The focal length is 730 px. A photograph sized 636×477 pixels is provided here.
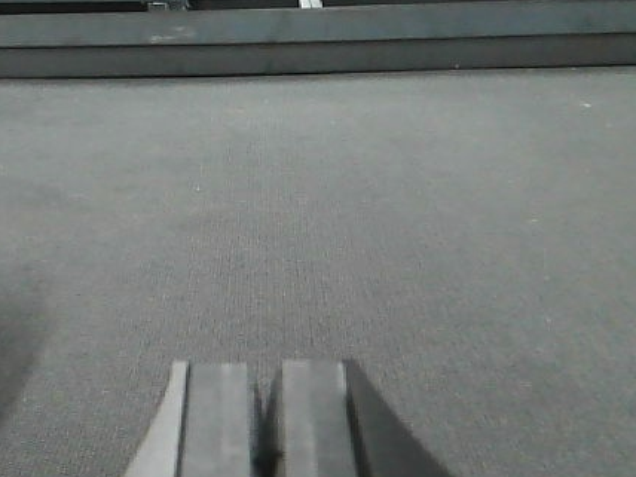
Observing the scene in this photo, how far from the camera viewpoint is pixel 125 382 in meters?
0.348

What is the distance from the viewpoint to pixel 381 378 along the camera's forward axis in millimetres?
357

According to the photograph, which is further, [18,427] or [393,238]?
[393,238]

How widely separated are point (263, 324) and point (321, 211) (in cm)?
15.9

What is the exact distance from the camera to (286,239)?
1.623 feet

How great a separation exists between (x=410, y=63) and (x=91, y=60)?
402 millimetres

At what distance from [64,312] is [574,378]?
0.878 feet

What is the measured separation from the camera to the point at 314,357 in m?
0.370

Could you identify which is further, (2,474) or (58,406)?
(58,406)

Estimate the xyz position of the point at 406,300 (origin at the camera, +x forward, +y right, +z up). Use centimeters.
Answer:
(42.4, 4.9, -3.5)

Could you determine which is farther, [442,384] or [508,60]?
[508,60]

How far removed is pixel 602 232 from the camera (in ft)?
1.659

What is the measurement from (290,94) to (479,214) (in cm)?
37.1

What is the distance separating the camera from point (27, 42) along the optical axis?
889 millimetres

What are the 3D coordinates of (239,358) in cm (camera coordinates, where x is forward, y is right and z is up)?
(36.8, -3.9, -6.0)

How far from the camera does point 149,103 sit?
81.1cm

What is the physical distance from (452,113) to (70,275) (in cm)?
44.9

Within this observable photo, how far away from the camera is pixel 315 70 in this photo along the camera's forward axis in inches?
36.27

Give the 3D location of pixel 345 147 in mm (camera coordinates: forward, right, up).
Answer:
(667, 24, 82)

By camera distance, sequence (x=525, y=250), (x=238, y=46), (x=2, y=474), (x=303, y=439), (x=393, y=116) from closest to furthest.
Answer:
1. (x=303, y=439)
2. (x=2, y=474)
3. (x=525, y=250)
4. (x=393, y=116)
5. (x=238, y=46)

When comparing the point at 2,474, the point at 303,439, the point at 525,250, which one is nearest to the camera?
the point at 303,439

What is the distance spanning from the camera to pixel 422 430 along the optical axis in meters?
0.325

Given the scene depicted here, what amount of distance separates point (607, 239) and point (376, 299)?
0.568 ft
